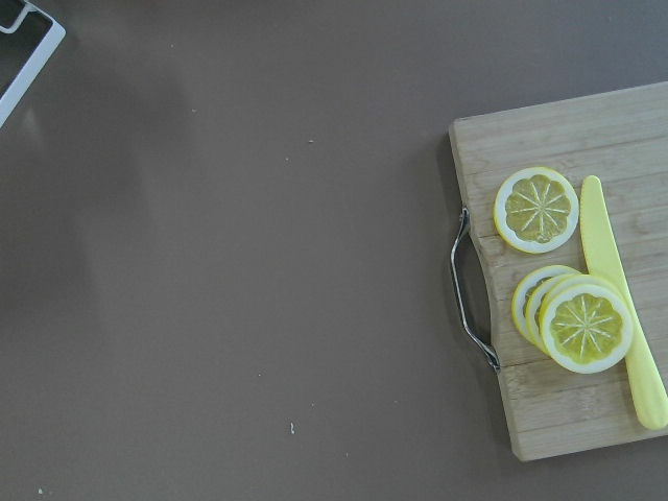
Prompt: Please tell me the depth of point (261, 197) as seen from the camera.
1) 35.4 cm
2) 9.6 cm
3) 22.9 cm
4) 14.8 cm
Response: 1

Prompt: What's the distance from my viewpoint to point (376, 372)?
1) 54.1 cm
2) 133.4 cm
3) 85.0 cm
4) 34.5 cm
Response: 4

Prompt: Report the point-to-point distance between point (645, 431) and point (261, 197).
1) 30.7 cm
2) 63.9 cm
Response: 1

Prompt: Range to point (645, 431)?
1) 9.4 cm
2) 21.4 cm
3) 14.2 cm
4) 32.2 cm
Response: 4

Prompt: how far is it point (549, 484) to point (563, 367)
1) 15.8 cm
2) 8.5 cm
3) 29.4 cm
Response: 2

